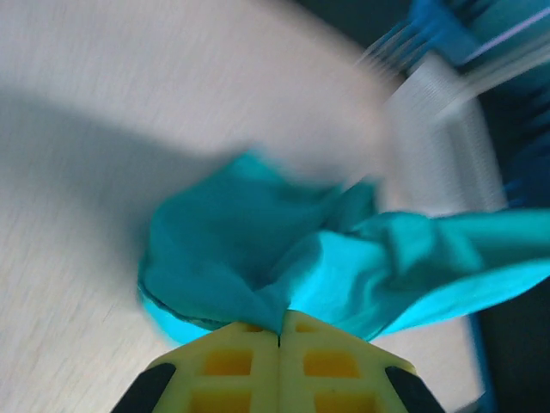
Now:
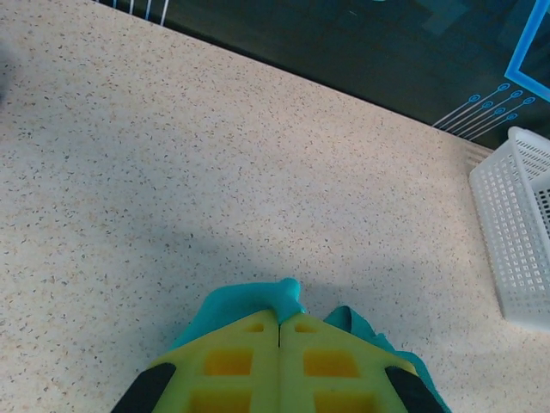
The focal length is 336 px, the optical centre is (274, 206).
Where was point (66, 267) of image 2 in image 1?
[32, 89]
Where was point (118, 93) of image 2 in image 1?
out of view
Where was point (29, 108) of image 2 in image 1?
out of view
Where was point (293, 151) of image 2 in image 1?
[238, 49]
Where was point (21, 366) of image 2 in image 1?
out of view
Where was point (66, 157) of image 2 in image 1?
out of view
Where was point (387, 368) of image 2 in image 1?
on the gripper
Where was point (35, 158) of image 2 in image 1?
out of view
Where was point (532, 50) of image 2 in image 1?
out of view
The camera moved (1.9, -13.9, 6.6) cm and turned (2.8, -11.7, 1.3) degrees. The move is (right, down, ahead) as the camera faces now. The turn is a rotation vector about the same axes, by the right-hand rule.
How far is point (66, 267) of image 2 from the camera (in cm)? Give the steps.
In image 1: (32, 89)
Lens distortion: small
With the camera's turn undone = (32, 89) rotated by (-2.8, 11.7, -1.3) degrees = (124, 123)
Shift in y = 123 - 267 = -144 px
Pixels from centre = 123 - 206 = -83 px
Depth = (focal length * move down - pixels from centre * move ahead) / shift = (336 * (-13.9) - (-83) * 6.6) / (-144) = (-4670.4 - (-547.8)) / (-144) = -4122.6 / (-144) = 28.6 cm
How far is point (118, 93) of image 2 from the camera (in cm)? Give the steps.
In image 1: out of view, so can't triangulate
Depth ≈ 35.8 cm
